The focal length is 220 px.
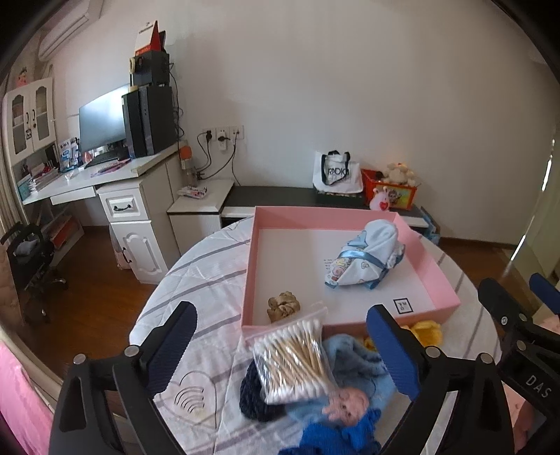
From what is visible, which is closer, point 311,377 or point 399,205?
point 311,377

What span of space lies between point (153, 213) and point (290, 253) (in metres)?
0.890

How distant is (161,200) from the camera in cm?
100.9

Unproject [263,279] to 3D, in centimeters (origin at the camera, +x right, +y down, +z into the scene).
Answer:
(-2.9, 5.1, 32.7)

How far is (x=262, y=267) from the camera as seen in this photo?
13.67 inches

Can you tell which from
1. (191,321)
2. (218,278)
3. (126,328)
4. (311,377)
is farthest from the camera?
(126,328)

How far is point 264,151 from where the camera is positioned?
4.141ft

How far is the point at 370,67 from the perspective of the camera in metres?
0.894

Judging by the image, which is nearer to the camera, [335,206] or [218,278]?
[218,278]

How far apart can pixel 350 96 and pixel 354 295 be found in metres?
1.234

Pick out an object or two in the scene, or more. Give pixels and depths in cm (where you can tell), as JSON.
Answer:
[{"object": "monitor", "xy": [102, 123]}, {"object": "light blue knit doll", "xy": [350, 357], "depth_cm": 19.0}, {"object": "pink tray", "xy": [438, 277], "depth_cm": 27.6}, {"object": "tan scrunchie", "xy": [284, 306], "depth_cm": 25.3}]

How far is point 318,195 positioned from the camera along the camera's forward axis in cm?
128.1

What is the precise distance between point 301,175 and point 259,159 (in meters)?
0.289

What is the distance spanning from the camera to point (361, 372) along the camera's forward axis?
0.630 feet

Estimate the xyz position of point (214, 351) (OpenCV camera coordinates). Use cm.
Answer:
(-8.1, 12.7, 23.0)

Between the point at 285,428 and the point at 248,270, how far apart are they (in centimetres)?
20.0

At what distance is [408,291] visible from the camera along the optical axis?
31.0cm

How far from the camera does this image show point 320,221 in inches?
16.76
